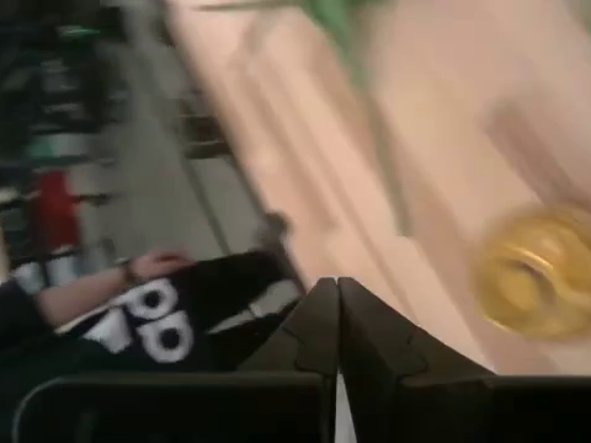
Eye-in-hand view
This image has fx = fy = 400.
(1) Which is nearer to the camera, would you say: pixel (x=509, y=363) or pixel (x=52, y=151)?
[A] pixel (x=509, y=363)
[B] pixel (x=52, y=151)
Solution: [A]
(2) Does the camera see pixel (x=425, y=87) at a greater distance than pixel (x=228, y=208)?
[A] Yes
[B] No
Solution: [B]
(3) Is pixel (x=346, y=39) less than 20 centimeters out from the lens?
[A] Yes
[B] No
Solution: [B]
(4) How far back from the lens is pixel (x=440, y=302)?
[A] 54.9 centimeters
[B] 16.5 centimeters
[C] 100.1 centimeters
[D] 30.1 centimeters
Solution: [D]
